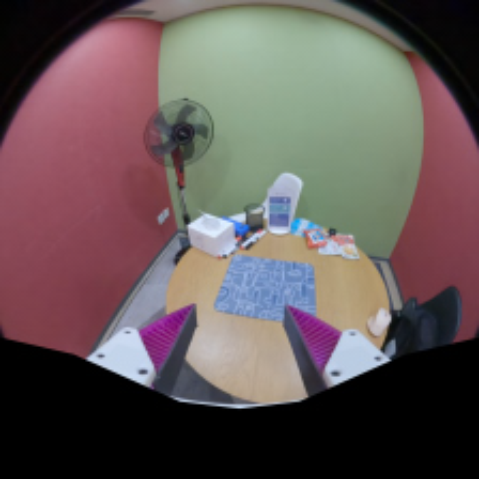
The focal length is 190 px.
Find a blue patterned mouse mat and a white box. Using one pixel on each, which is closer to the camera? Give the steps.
Blue patterned mouse mat: pixel (266, 283), depth ~ 59.1 cm
White box: pixel (210, 232), depth ~ 67.1 cm
Compare the depths: 59.1 < 67.1
Closer to the camera: blue patterned mouse mat
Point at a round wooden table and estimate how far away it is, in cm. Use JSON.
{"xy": [240, 343], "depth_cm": 43.2}
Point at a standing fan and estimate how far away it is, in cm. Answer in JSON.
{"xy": [180, 140], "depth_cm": 93.7}
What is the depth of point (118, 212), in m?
1.145
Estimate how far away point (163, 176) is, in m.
1.606
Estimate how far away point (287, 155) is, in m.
1.316
